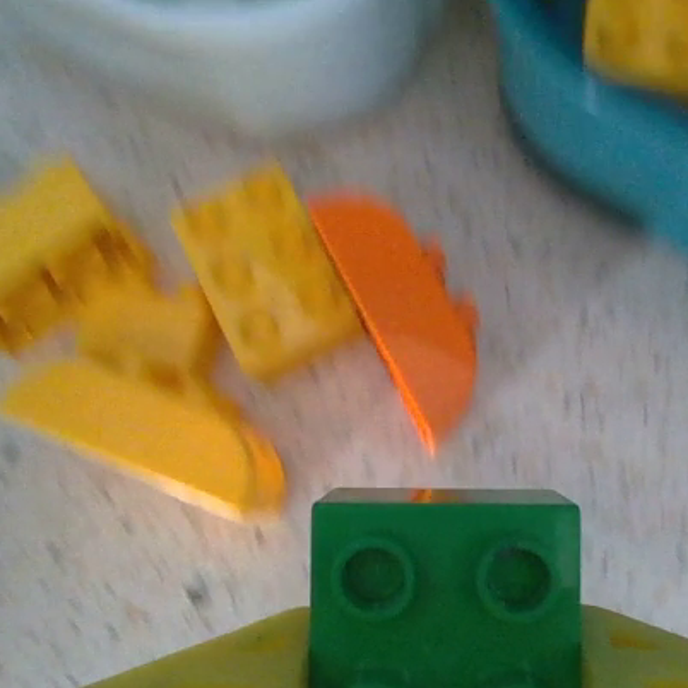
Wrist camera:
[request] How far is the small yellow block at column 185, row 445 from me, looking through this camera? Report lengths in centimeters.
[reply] Looks like 14.6 cm.
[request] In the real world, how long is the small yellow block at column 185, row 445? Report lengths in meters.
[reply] My estimate is 0.063 m.
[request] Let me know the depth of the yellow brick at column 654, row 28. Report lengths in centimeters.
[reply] The yellow brick at column 654, row 28 sits about 15.1 cm away.
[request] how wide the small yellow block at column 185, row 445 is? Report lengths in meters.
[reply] That'd be about 0.020 m.
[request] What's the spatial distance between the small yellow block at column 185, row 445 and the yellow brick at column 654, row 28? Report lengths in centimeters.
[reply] Straight line: 14.1 cm.
